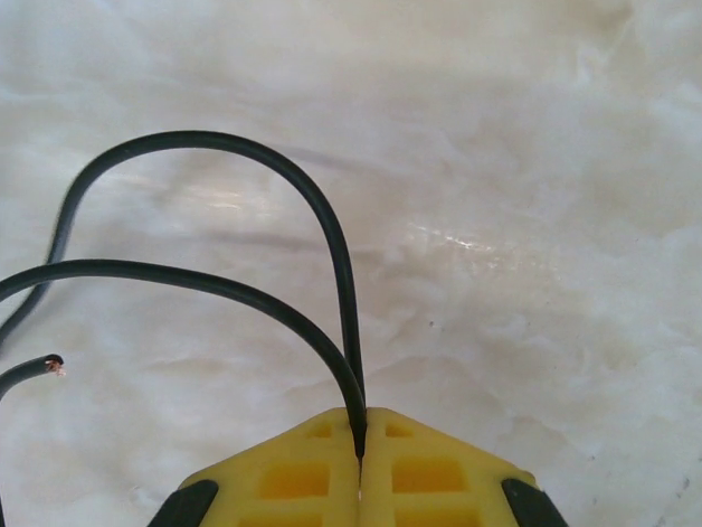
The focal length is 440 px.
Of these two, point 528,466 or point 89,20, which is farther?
point 528,466

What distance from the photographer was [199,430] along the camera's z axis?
0.437ft

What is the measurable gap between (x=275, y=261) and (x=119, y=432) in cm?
7.2

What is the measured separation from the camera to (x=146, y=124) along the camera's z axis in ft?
0.391

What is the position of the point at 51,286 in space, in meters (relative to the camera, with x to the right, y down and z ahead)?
(-0.086, 0.007, 0.126)

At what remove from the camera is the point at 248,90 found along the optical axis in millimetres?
118

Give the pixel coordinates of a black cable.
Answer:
(302, 184)

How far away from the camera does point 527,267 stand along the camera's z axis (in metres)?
0.126

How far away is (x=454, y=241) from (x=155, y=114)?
8.9 cm

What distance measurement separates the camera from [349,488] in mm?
61

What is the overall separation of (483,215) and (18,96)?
13.1 centimetres

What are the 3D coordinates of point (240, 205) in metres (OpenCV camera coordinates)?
(-0.031, -0.016, 0.123)

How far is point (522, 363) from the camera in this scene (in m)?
0.131

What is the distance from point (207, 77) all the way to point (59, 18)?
0.041m

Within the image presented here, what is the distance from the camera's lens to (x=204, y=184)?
0.122 m

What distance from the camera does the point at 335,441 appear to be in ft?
0.248
